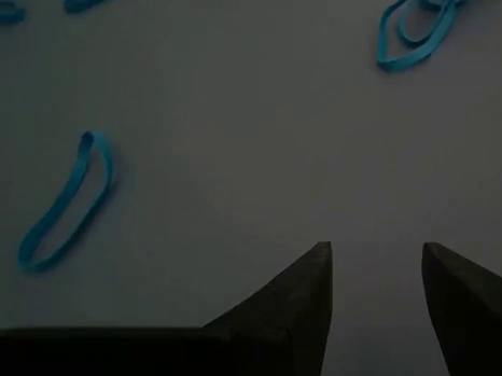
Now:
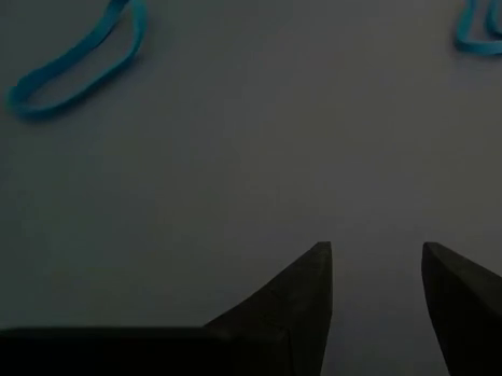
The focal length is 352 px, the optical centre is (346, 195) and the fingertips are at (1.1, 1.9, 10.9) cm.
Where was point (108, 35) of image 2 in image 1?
[84, 175]
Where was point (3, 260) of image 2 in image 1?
out of view
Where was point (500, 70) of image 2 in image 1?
[423, 76]
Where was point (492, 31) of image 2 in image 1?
[407, 41]
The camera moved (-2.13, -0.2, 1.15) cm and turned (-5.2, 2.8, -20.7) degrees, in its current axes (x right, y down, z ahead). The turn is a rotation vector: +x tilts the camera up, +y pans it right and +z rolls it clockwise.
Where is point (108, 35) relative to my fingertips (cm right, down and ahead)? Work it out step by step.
Match in image 1: (84, 175)
Lens distortion: small
Corrected for the turn = (84, 175) rotated by (5.2, -2.8, 20.7) degrees = (82, 41)
Disparity in x = 82 − 108 = -26 px
Pixels from centre = 82 − 346 = -264 px
Depth = (focal length × move right − pixels from centre × move ahead) / disparity = (352 × (-2.13) − (-264) × 1.15) / (-26) = (-749.76 − (-303.6)) / (-26) = -446.16 / (-26) = 17.2 cm
Right of the camera ≈ -11.8 cm
Down from the camera ≈ -8.0 cm
From the fingertips = (right, down, depth) − fingertips = (-11.8, -8.0, 17.2) − (1.1, 1.9, 10.9) = (-12.9, -9.9, 6.3) cm
Between the fingers? no
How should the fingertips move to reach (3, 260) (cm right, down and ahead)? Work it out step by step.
Match in image 1: out of view, so can't triangulate
Depth ≈ 12.5 cm
Right of the camera = (x − centre x) × depth / focal length = (3 − 346) × 12.5 / 352 = -12.2 cm
Down from the camera = (y − centre y) × depth / focal length = (260 − 195) × 12.5 / 352 = 2.3 cm
From the fingertips = (right, down, depth) − fingertips = (-12.2, 2.3, 12.5) − (1.1, 1.9, 10.9) = (-13.3, 0.4, 1.6) cm
Between the fingers? no
